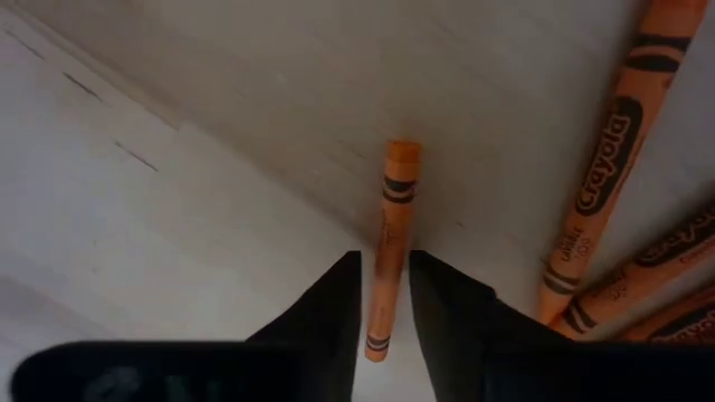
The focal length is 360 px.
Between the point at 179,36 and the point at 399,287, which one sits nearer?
the point at 179,36

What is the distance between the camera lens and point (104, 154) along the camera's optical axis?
107mm

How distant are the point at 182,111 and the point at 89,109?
2.8cm

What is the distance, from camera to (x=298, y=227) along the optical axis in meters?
0.111

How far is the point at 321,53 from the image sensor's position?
0.084 meters

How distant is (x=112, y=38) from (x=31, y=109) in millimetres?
38

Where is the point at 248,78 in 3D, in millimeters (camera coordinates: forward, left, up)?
(89, 28, 31)

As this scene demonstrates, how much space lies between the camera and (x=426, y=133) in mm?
91

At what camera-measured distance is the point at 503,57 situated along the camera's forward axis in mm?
79

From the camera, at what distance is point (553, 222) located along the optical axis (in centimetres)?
9.9

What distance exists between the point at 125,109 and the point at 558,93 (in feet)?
0.363

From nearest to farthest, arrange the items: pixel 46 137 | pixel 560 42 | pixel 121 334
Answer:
pixel 560 42, pixel 46 137, pixel 121 334

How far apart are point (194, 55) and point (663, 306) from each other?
147 millimetres

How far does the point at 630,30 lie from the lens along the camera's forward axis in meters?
0.074

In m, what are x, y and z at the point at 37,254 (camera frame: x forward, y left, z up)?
(0.134, 0.121, -0.018)

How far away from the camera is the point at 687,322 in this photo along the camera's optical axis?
10.1 cm

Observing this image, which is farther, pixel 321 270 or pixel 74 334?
pixel 74 334
